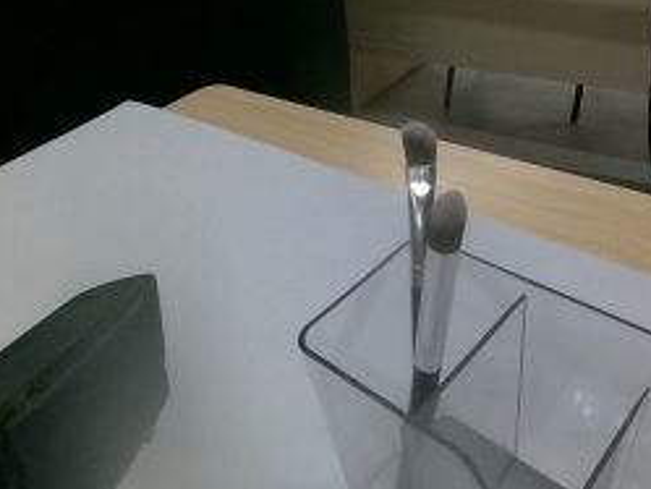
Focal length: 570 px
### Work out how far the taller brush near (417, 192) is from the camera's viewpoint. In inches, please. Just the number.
7.3

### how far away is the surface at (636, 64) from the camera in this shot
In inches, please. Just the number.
48.9

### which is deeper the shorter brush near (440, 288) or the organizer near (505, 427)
organizer

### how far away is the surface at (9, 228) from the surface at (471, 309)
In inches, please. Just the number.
15.3

